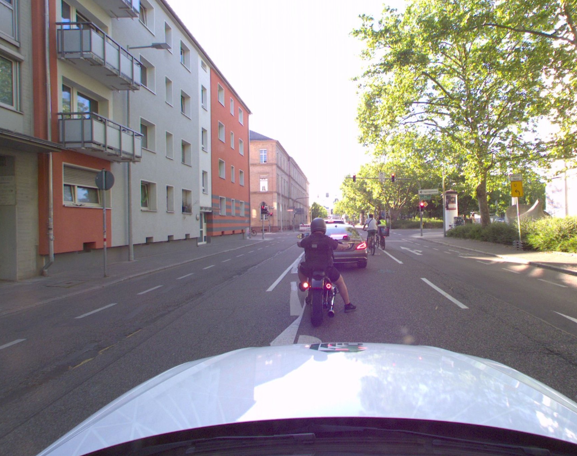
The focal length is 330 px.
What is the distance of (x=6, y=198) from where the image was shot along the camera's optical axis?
1000 cm

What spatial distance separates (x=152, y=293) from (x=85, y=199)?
6678mm

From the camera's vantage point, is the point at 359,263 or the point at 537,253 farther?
the point at 537,253

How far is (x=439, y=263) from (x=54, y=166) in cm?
1265

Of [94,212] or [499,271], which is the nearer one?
[499,271]

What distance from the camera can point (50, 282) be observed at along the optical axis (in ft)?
32.3

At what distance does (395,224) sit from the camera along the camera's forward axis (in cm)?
5301

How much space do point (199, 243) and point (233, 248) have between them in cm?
283

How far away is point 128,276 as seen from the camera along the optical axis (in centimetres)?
1060

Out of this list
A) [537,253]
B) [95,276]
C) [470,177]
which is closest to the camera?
[95,276]

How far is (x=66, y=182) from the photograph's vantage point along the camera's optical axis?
463 inches

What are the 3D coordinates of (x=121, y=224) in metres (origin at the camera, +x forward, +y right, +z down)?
(13.94, -6.46, -0.16)

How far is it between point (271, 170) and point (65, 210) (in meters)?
39.1

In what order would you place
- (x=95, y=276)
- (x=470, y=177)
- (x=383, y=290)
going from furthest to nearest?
1. (x=470, y=177)
2. (x=95, y=276)
3. (x=383, y=290)

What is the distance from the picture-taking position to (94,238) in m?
12.5

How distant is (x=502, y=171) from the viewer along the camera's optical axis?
23506 millimetres

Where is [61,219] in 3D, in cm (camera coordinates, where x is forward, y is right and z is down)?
(1116, -690, -27)

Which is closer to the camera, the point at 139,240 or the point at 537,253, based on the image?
the point at 537,253

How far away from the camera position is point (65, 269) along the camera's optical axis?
11526mm

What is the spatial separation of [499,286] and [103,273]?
37.3 feet

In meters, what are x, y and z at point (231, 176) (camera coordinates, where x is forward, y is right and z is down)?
(27.11, -4.42, -4.18)

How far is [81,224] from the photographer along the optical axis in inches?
470

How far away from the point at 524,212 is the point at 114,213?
66.1 ft
